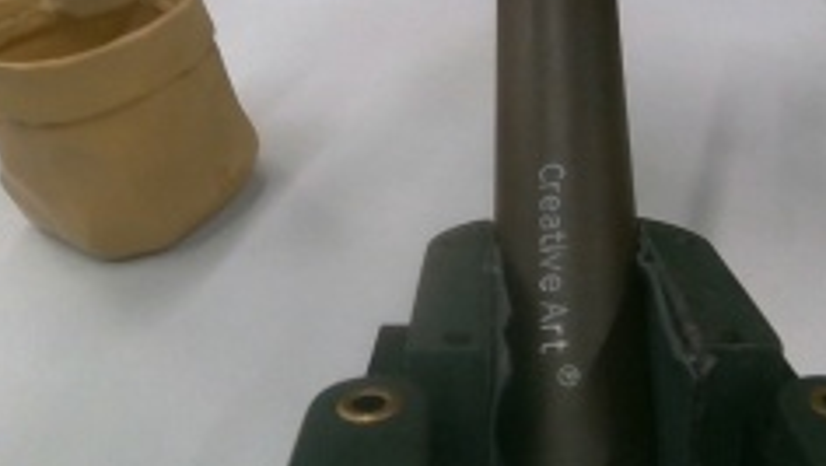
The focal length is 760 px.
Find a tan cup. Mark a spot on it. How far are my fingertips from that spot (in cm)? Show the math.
Where the fingertips would meet: pixel (556, 289), depth ≈ 11.4 cm
Tan cup: pixel (120, 131), depth ≈ 23.2 cm
Ahead = object depth - fingertip depth = 23.2 - 11.4 = 11.8 cm
Right of the fingertips ≈ -12.3 cm
Down from the fingertips ≈ -4.1 cm
Distance = √(ahead² + right² + down²) = √(11.8² + (-12.3)² + (-4.1)²) = 17.5 cm
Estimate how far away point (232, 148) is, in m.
0.273
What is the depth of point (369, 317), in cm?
24.6
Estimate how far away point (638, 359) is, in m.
0.078
